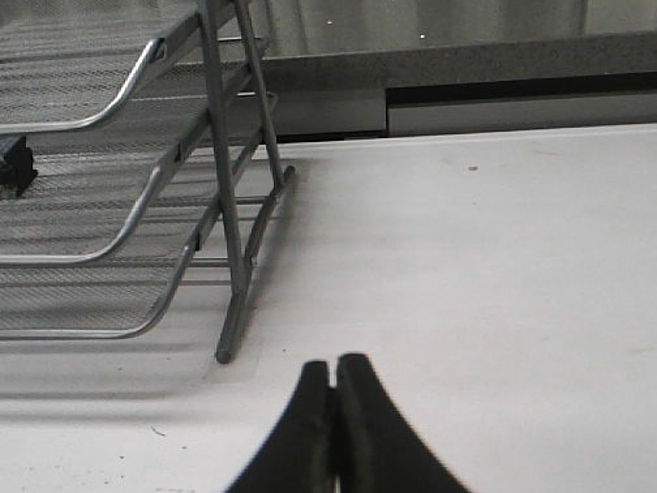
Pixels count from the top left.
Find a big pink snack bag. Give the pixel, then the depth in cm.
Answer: I can't spot any big pink snack bag.
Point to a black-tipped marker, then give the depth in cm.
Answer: The camera can't see the black-tipped marker from here.
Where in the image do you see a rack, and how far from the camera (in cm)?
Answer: <87, 102>, 34 cm
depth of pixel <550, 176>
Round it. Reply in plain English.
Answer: Pixel <550, 176> appears at a camera distance of 58 cm.
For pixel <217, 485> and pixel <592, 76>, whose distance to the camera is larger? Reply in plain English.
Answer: Depth comparison of pixel <217, 485> and pixel <592, 76>: the farther is pixel <592, 76>.
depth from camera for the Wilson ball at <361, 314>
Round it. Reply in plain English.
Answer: I can't spot any Wilson ball.
